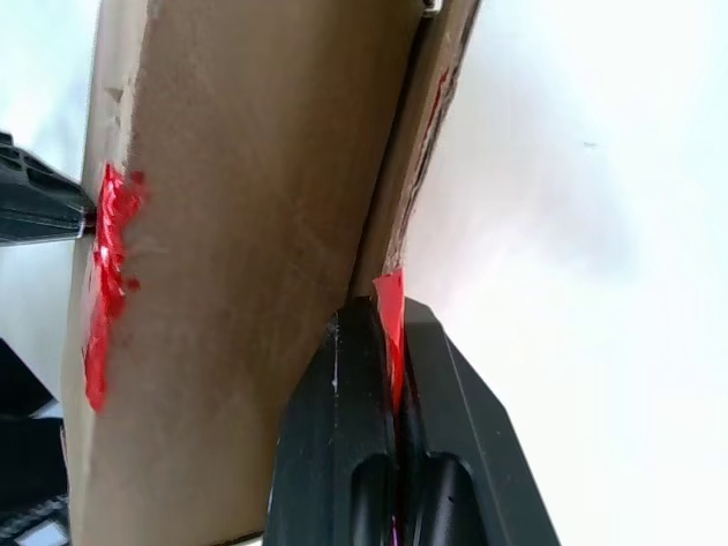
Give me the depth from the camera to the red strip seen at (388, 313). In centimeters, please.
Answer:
I'd estimate 7.3cm.
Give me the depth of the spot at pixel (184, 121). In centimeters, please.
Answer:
I'd estimate 7.2cm.
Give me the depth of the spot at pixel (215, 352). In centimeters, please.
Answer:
I'd estimate 9.0cm.
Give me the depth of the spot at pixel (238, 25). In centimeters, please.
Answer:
I'd estimate 7.3cm.
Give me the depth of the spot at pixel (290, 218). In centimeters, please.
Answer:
I'd estimate 9.5cm.
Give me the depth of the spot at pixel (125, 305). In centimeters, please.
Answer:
I'd estimate 7.7cm.
